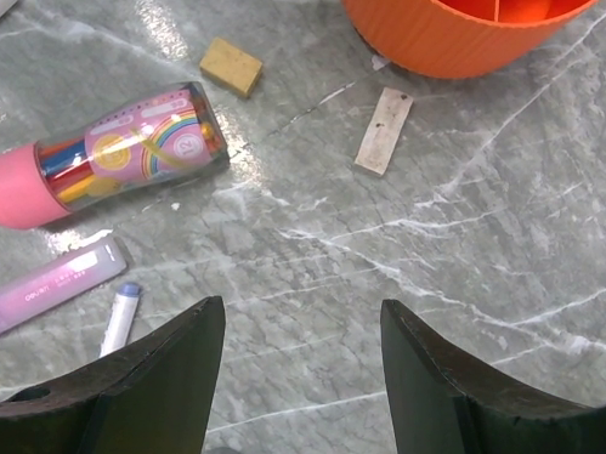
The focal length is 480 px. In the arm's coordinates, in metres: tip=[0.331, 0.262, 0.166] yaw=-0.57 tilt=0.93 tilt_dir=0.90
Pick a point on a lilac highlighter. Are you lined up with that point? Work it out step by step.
Lilac highlighter: pixel (22, 302)
Going straight down, the gripper lands at: (279, 289)
Offset right in the image ≈ -0.145 m
Offset up in the image ≈ -0.007 m
Image right, in the arm's axes = (cos(yaw), sin(yaw)) = (cos(-0.57), sin(-0.57)) = (0.842, -0.540)
Image up, in the arm's axes = (-sin(yaw), cos(yaw)) = (0.540, 0.842)
Move = offset right * image right + offset up * image up = -0.145 * (0.842, -0.540) + (-0.007) * (0.540, 0.842) = (-0.126, 0.072) m
Target = tip + move = (0.331, 0.262) + (-0.126, 0.072) = (0.205, 0.334) m
Length of the move = sqrt((-0.126)^2 + 0.072^2) = 0.145 m
Lined up (within 0.02 m)? 0.145 >= 0.02, so no
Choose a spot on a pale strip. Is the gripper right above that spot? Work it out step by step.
Pale strip: pixel (383, 131)
Going straight down, the gripper lands at: (279, 289)
Offset right in the image ≈ 0.064 m
Offset up in the image ≈ 0.100 m
Image right, in the arm's axes = (cos(yaw), sin(yaw)) = (cos(-0.57), sin(-0.57)) = (0.842, -0.540)
Image up, in the arm's axes = (-sin(yaw), cos(yaw)) = (0.540, 0.842)
Move = offset right * image right + offset up * image up = 0.064 * (0.842, -0.540) + 0.100 * (0.540, 0.842) = (0.108, 0.050) m
Target = tip + move = (0.331, 0.262) + (0.108, 0.050) = (0.439, 0.312) m
Length of the move = sqrt(0.108^2 + 0.050^2) = 0.119 m
Lined up (within 0.02 m)? 0.119 >= 0.02, so no
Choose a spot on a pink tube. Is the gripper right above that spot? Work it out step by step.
Pink tube: pixel (114, 157)
Going straight down, the gripper lands at: (279, 289)
Offset right in the image ≈ -0.088 m
Offset up in the image ≈ 0.071 m
Image right, in the arm's axes = (cos(yaw), sin(yaw)) = (cos(-0.57), sin(-0.57)) = (0.842, -0.540)
Image up, in the arm's axes = (-sin(yaw), cos(yaw)) = (0.540, 0.842)
Move = offset right * image right + offset up * image up = -0.088 * (0.842, -0.540) + 0.071 * (0.540, 0.842) = (-0.036, 0.107) m
Target = tip + move = (0.331, 0.262) + (-0.036, 0.107) = (0.295, 0.369) m
Length of the move = sqrt((-0.036)^2 + 0.107^2) = 0.113 m
Lined up (within 0.02 m)? 0.113 >= 0.02, so no
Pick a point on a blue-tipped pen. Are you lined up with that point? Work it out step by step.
Blue-tipped pen: pixel (119, 316)
Going straight down, the gripper lands at: (279, 289)
Offset right in the image ≈ -0.094 m
Offset up in the image ≈ -0.015 m
Image right, in the arm's axes = (cos(yaw), sin(yaw)) = (cos(-0.57), sin(-0.57)) = (0.842, -0.540)
Image up, in the arm's axes = (-sin(yaw), cos(yaw)) = (0.540, 0.842)
Move = offset right * image right + offset up * image up = -0.094 * (0.842, -0.540) + (-0.015) * (0.540, 0.842) = (-0.087, 0.038) m
Target = tip + move = (0.331, 0.262) + (-0.087, 0.038) = (0.244, 0.300) m
Length of the move = sqrt((-0.087)^2 + 0.038^2) = 0.095 m
Lined up (within 0.02 m)? 0.095 >= 0.02, so no
